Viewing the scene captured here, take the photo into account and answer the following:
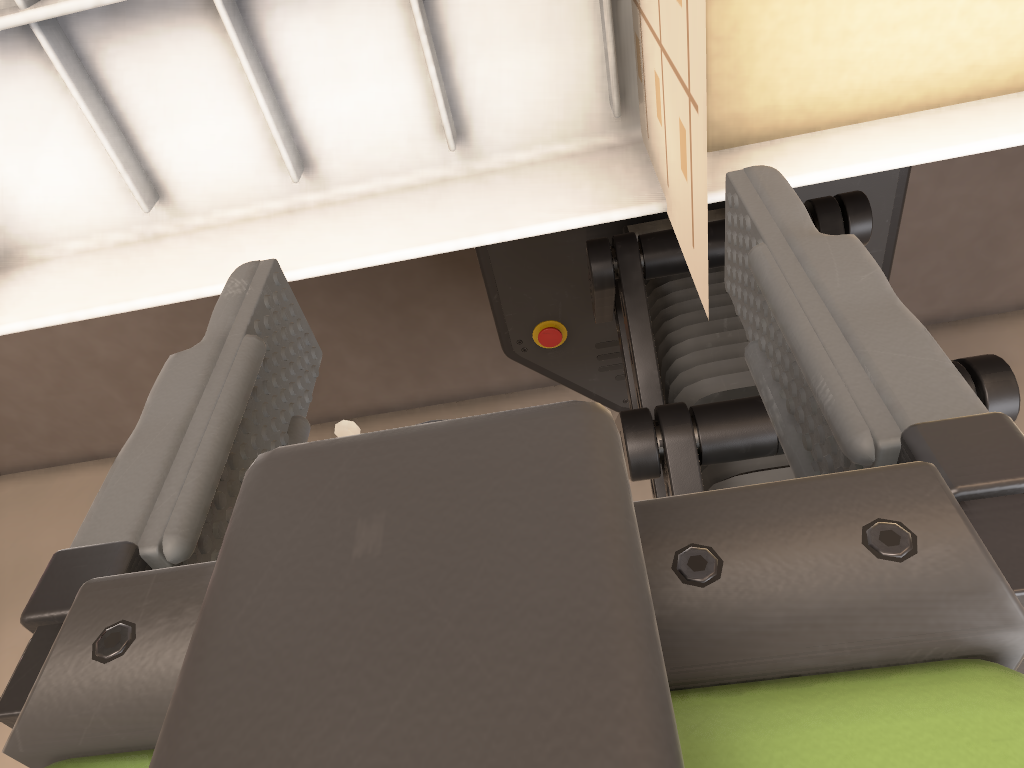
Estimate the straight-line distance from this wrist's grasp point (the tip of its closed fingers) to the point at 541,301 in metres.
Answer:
0.780

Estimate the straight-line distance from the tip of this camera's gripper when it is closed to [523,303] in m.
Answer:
0.780

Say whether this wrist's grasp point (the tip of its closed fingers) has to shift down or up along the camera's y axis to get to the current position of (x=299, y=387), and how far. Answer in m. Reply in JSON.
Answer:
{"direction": "down", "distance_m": 0.026}

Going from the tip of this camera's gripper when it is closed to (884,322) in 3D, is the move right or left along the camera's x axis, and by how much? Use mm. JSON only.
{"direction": "right", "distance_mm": 54}

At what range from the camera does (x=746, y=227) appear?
0.425 ft

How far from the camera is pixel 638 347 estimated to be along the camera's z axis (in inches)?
26.07

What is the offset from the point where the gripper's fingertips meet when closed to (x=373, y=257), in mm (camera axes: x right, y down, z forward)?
(-50, -22, 105)

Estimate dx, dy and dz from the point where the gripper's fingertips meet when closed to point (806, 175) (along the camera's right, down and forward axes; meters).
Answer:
(0.103, -0.047, 0.088)

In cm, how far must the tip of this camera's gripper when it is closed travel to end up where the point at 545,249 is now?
73.7

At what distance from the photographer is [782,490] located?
7.2 centimetres

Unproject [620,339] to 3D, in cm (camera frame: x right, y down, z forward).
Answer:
(12.9, -5.3, 84.1)

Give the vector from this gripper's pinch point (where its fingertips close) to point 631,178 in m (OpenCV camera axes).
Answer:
(0.046, -0.052, 0.109)

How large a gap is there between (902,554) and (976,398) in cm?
3.5

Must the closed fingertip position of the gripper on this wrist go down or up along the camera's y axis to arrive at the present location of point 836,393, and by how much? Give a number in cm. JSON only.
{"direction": "down", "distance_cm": 2.6}

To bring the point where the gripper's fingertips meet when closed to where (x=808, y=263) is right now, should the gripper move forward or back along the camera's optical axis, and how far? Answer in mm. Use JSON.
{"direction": "back", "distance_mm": 43}

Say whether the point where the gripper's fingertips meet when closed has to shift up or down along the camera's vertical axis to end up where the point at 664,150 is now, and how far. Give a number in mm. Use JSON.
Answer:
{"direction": "up", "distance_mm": 53}

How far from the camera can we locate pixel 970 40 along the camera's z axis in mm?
244

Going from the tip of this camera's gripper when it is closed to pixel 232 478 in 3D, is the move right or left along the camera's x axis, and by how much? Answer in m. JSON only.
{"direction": "left", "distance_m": 0.046}

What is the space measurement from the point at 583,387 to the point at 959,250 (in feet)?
2.297

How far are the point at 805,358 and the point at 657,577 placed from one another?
0.049 metres
